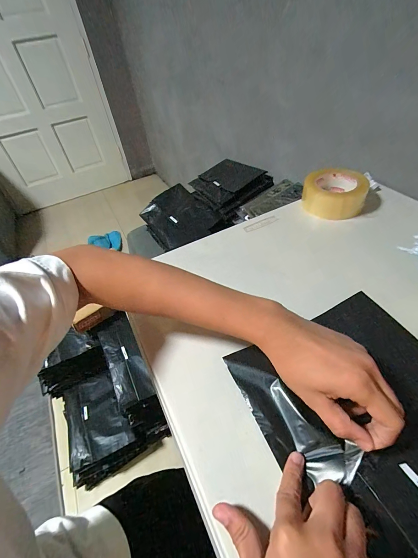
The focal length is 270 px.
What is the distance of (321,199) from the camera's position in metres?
0.51

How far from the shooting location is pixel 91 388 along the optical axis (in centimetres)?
98.1

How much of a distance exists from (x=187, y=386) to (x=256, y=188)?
2.580 ft

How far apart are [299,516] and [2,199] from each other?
2499 millimetres

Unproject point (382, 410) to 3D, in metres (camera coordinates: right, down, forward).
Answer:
(0.146, 0.110, 0.230)

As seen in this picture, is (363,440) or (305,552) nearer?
(305,552)

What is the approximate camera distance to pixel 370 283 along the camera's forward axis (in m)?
0.42

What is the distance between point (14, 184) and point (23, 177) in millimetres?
81

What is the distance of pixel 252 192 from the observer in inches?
37.47

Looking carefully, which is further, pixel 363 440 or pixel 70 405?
pixel 70 405

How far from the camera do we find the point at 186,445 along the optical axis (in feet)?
0.97

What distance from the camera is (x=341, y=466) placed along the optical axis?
0.25m

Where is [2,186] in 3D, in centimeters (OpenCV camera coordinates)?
(-150.6, -67.5, 199.4)

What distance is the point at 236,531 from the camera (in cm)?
22.2

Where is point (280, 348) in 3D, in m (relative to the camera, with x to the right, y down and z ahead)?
(0.070, 0.067, 0.266)

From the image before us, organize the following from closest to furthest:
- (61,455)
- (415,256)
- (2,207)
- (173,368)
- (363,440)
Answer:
(363,440)
(173,368)
(415,256)
(61,455)
(2,207)

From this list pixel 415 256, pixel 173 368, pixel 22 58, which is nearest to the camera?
pixel 173 368

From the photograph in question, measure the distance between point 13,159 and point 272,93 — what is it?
1.82 m

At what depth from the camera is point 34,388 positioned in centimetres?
106.2

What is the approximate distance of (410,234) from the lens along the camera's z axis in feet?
1.59

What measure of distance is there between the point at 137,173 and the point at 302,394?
2445 mm

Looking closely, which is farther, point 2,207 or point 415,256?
point 2,207

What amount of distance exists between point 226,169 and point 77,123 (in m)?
1.55
